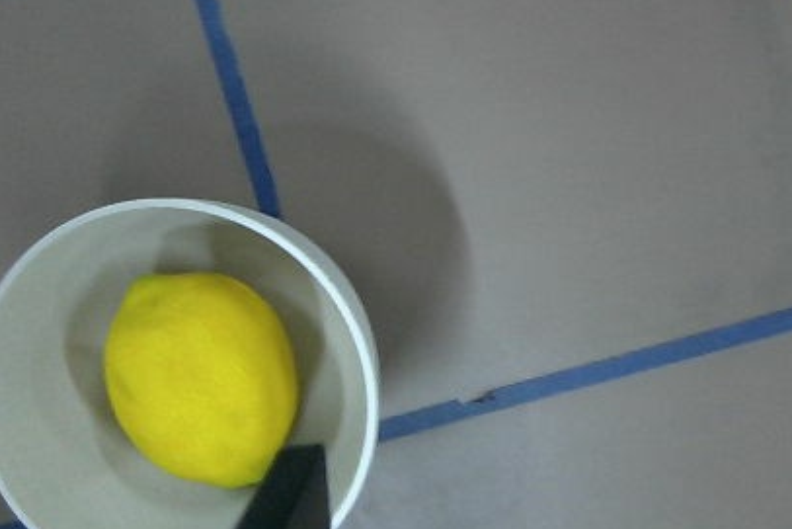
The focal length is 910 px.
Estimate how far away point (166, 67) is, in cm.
38.3
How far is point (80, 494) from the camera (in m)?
0.360
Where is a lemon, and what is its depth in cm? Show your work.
Pixel: (199, 369)
Edge pixels: (200, 274), (200, 481)
Apparent size = 481 − 274 = 207 px
Physical size ≈ 8.2 cm
Depth = focal length × physical size ÷ apparent size = 910 × 8.2 ÷ 207 = 36.0 cm
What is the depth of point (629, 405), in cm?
39.2
